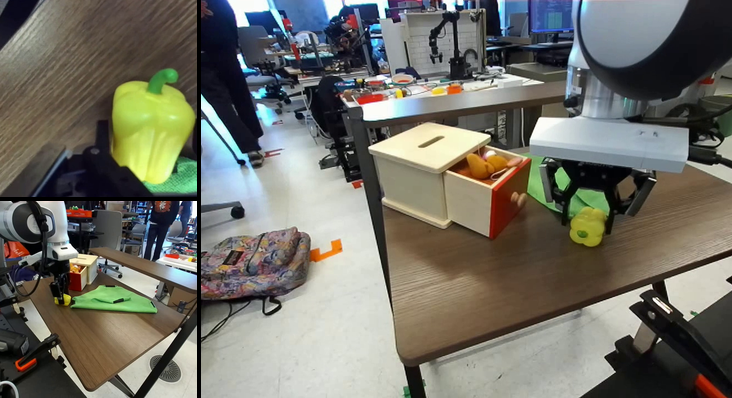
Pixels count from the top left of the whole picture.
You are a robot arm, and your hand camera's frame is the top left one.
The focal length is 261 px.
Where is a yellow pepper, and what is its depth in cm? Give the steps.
Pixel: (151, 128)
Edge pixels: (150, 183), (155, 75)
Size in the image = √((155 − 150)² + (183 − 75)²) = 108 px
Actual size ≈ 6.7 cm
Depth = focal length × actual size ÷ size in the image = 261 × 6.7 ÷ 108 = 16.2 cm
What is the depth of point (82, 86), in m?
0.170
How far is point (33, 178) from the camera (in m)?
0.102
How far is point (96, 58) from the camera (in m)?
0.163
